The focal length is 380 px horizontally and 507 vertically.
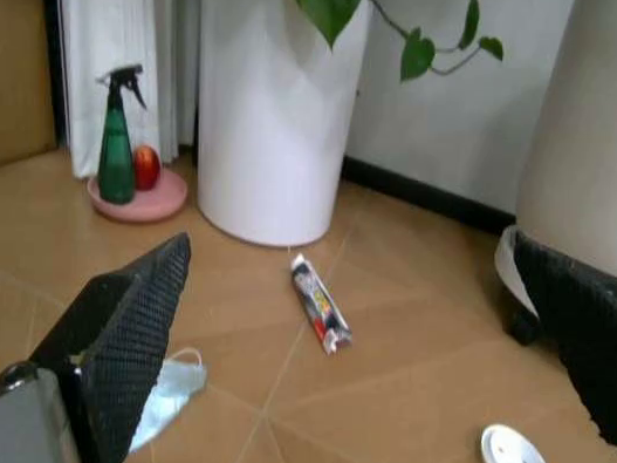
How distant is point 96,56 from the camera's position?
861mm

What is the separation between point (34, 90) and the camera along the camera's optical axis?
3.026 ft

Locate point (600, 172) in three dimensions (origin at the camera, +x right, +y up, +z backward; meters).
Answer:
(0.487, 0.073, -0.626)

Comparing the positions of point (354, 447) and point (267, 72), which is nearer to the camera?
point (354, 447)

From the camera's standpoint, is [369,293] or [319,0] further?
[369,293]

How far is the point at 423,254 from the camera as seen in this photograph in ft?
3.176

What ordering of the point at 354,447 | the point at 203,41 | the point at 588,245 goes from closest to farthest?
the point at 354,447 → the point at 588,245 → the point at 203,41

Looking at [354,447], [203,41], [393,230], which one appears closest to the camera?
[354,447]

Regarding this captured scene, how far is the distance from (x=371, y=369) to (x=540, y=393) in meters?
0.308

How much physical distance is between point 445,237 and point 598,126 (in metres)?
0.484

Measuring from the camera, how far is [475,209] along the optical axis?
1.159 m

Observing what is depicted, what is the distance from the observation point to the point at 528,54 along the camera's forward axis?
1.031 m

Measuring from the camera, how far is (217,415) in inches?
19.94

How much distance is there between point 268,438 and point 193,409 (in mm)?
106

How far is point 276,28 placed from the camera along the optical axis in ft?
2.290

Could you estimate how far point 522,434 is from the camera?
581mm

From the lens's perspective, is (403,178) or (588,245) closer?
(588,245)

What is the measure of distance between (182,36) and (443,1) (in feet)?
2.394

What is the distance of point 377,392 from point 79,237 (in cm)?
61.0

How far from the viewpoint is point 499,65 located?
1060mm

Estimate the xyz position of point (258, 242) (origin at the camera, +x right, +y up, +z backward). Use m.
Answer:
(-0.111, -0.018, -0.843)

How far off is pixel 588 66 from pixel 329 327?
0.559 meters

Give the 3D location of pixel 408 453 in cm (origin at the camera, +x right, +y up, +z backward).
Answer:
(13.8, -23.0, -51.9)
